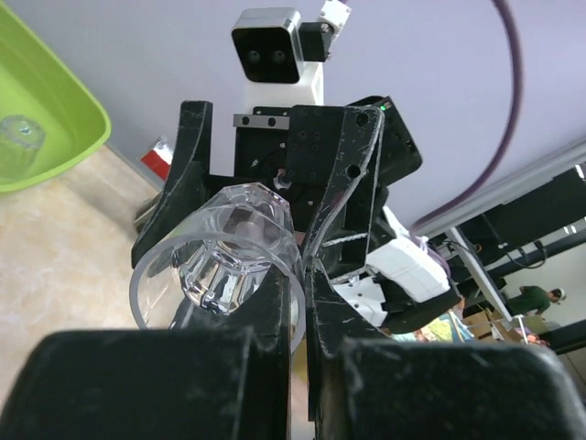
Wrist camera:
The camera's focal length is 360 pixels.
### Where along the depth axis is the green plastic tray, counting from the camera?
56.2 centimeters

